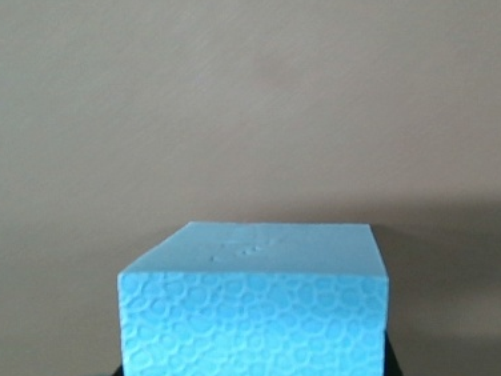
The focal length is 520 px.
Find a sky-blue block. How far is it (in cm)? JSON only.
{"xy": [253, 322], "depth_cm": 11.0}
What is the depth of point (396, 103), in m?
0.170
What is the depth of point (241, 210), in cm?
17.6
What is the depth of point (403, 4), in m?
0.169
